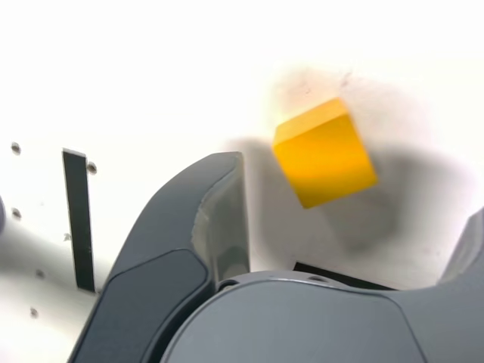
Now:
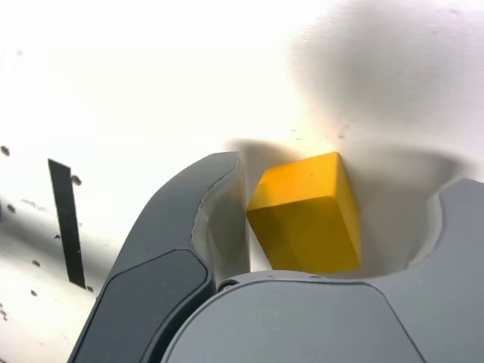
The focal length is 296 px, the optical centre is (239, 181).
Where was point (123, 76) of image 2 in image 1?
[144, 55]
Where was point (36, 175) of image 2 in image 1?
[48, 171]
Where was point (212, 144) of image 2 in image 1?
[229, 109]
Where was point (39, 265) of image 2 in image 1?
[43, 275]
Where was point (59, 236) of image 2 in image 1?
[69, 236]
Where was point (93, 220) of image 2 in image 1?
[107, 211]
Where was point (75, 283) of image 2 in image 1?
[84, 289]
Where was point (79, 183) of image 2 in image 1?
[94, 171]
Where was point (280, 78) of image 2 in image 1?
[289, 38]
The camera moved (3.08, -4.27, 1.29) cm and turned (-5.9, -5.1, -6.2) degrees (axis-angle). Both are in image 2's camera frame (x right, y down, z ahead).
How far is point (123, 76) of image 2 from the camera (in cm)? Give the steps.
In image 1: (144, 55)
Lens distortion: small
Corrected for the turn = (144, 55) rotated by (5.9, 5.1, 6.2) degrees = (184, 12)
Parallax in y = 12 - 76 = -64 px
Pixels from centre = 12 - 181 = -169 px
Depth = (focal length * move down - pixels from centre * move ahead) / parallax = (296 * (-4.27) - (-169) * 1.29) / (-64) = (-1263.92 - (-218.01)) / (-64) = -1045.91 / (-64) = 16.3 cm
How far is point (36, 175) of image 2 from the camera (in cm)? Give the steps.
In image 1: (48, 171)
Lens distortion: small
Corrected for the turn = (48, 171) rotated by (5.9, 5.1, 6.2) degrees = (85, 123)
Parallax in y = 123 - 175 = -52 px
Pixels from centre = 123 - 181 = -58 px
Depth = (focal length * move down - pixels from centre * move ahead) / parallax = (296 * (-4.27) - (-58) * 1.29) / (-52) = (-1263.92 - (-74.82)) / (-52) = -1189.1 / (-52) = 22.9 cm
